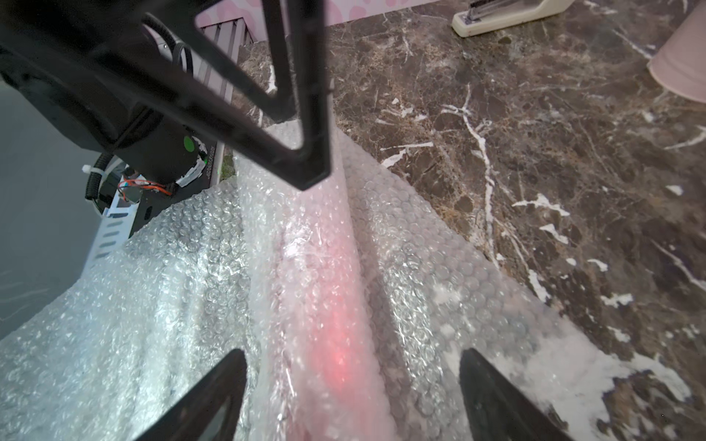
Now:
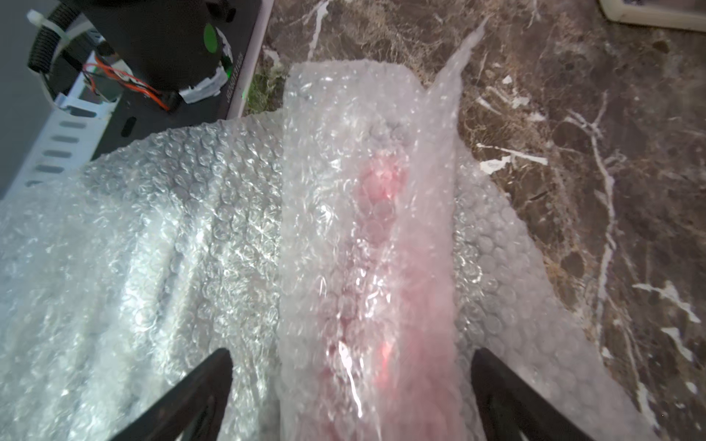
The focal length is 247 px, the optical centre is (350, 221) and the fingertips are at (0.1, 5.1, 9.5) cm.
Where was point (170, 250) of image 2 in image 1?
[183, 276]
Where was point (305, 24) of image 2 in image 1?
[252, 115]
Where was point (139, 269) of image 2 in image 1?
[164, 291]
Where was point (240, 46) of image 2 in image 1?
[211, 142]
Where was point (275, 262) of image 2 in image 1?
[250, 266]
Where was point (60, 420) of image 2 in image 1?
[129, 401]
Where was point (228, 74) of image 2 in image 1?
[205, 161]
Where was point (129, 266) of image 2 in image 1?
[158, 291]
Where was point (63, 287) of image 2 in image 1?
[121, 317]
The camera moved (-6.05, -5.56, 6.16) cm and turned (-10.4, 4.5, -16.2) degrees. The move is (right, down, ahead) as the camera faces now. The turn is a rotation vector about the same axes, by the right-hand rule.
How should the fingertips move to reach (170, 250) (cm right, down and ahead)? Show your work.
Match in image 1: (183, 276)
Lens distortion: small
With the camera's turn undone = (183, 276) rotated by (10.4, -4.5, 16.2) degrees = (152, 179)
Parallax in y = 179 − 250 = -71 px
Pixels from centre = 179 − 221 = -42 px
Depth = (focal length × move down − pixels from centre × move ahead) ÷ parallax = (247 × (-5.56) − (-42) × 6.16) ÷ (-71) = (-1373.32 − (-258.72)) ÷ (-71) = -1114.6 ÷ (-71) = 15.7 cm
Right of the camera = (x − centre x) × depth ÷ focal length = (170 − 350) × 15.7 ÷ 247 = -11.4 cm
Down from the camera = (y − centre y) × depth ÷ focal length = (250 − 221) × 15.7 ÷ 247 = 1.8 cm
Offset = (right, down, depth) − fingertips = (-11.4, 1.8, 15.7) − (0.1, 5.1, 9.5) = (-11.5, -3.3, 6.2) cm
Would the fingertips close on that exact spot? no
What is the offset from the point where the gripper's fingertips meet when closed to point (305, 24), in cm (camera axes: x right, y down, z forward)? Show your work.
Match in image 1: (252, 115)
Lens distortion: small
With the camera's turn undone = (252, 115) rotated by (10.4, -4.5, 16.2) degrees = (262, 22)
Parallax in x = 262 − 305 = -43 px
Pixels from centre = 262 − 350 = -88 px
Depth = (focal length × move right − pixels from centre × move ahead) ÷ parallax = (247 × (-6.05) − (-88) × 6.16) ÷ (-43) = (-1494.35 − (-542.08)) ÷ (-43) = -952.27 ÷ (-43) = 22.1 cm
Right of the camera ≈ -4.0 cm
Down from the camera ≈ -16.5 cm
Offset = (right, down, depth) − fingertips = (-4.0, -16.5, 22.1) − (0.1, 5.1, 9.5) = (-4.1, -21.6, 12.6) cm
Would the fingertips close on that exact spot? no
